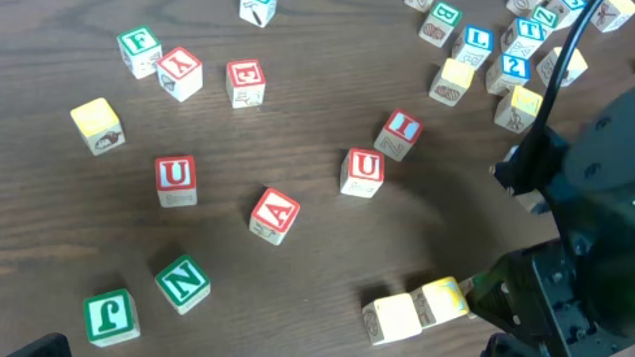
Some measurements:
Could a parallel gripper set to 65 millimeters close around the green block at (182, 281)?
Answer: Yes
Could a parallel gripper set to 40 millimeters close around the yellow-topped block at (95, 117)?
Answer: Yes
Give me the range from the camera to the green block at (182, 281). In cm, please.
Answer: Roughly 29.7 centimeters.
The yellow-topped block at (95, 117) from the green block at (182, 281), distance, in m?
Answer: Just about 0.155 meters.
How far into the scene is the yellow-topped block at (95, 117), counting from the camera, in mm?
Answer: Close to 342 millimeters.
